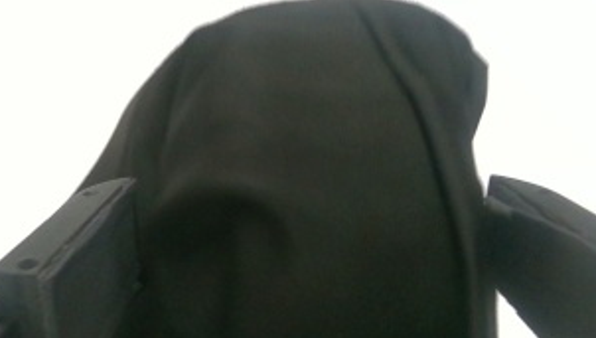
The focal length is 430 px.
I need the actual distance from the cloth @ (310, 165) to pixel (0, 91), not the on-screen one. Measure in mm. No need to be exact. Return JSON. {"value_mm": 152}
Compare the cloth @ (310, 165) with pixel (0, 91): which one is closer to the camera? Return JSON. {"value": "cloth @ (310, 165)"}
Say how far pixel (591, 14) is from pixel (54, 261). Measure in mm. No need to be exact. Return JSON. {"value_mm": 380}
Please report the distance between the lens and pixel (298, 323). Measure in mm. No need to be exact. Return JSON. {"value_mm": 80}
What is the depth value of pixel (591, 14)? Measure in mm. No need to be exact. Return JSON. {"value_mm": 323}
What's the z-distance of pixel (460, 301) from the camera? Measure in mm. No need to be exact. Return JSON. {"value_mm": 85}
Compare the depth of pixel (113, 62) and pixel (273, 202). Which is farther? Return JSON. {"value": "pixel (113, 62)"}
